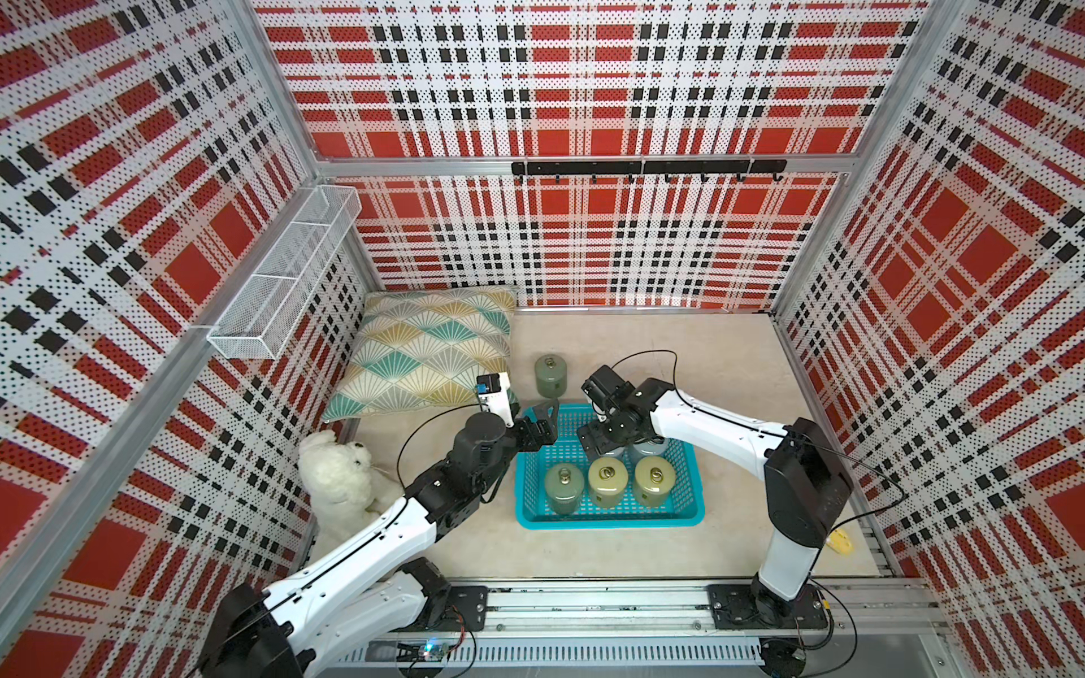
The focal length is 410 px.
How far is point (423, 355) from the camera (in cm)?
92.9
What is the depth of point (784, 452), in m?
0.505
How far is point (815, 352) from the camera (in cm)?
111.9
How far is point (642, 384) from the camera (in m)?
0.676
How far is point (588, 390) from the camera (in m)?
0.725
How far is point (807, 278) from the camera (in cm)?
114.1
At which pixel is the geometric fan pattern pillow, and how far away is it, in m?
(417, 351), 0.934 m
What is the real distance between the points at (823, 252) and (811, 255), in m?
0.028
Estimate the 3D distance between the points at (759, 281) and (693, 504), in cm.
72.8
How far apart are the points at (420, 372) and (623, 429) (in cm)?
49.5
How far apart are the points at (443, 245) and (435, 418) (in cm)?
60.7
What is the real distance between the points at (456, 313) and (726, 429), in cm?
69.9
